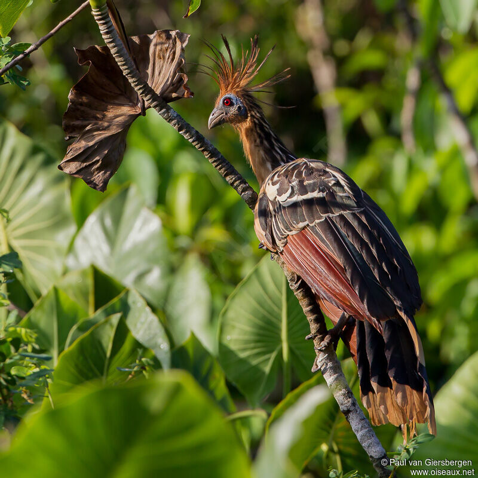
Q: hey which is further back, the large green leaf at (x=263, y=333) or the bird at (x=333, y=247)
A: large green leaf
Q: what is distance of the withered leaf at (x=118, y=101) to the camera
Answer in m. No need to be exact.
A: 1.06
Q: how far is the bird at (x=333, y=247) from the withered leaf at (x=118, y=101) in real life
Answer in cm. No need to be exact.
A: 32
